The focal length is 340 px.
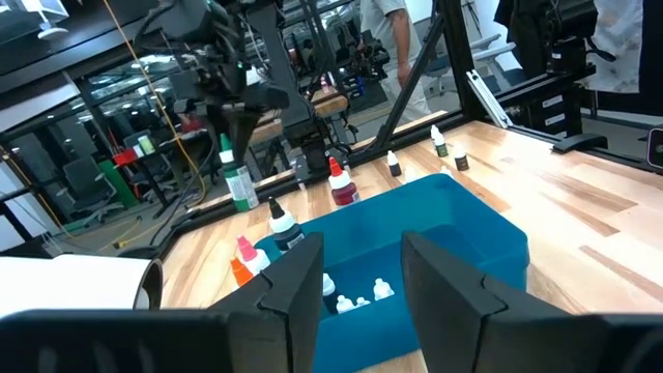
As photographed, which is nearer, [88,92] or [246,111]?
[246,111]

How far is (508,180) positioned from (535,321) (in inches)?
18.68

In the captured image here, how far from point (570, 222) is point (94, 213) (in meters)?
4.27

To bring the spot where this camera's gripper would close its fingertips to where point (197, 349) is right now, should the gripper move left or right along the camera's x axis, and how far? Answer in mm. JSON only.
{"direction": "left", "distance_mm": 25}

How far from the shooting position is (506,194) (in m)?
0.44

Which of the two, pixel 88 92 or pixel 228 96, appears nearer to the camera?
pixel 228 96

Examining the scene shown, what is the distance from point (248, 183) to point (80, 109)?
399.7 centimetres

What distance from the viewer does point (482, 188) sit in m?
0.47

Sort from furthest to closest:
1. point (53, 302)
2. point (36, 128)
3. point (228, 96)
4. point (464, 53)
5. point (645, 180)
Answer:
point (36, 128)
point (464, 53)
point (228, 96)
point (645, 180)
point (53, 302)

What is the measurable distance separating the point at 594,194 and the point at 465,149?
266 millimetres

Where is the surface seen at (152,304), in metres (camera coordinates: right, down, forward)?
(-0.215, 0.136, 0.395)

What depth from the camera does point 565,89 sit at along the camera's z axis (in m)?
0.72

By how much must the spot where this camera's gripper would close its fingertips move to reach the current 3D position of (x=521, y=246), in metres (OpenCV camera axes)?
(0.133, 0.024, 0.145)

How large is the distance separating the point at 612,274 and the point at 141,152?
12.800 feet

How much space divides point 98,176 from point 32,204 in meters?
0.62

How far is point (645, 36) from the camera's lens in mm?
1870

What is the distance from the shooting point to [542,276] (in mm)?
300

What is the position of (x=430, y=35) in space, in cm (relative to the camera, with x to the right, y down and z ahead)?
(20.3, -32.4, 70.2)

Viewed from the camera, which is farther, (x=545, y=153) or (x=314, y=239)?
(x=545, y=153)

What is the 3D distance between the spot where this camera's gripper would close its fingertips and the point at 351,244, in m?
0.33

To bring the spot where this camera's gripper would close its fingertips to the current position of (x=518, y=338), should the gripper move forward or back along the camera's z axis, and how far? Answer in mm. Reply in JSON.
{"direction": "back", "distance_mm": 61}

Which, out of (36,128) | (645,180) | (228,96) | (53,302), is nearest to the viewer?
(53,302)

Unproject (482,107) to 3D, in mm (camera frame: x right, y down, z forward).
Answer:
(331, -184, 746)

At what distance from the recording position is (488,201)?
1.441ft

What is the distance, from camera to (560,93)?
29.03 inches

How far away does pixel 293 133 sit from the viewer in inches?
27.55

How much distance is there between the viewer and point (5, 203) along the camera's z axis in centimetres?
306.5
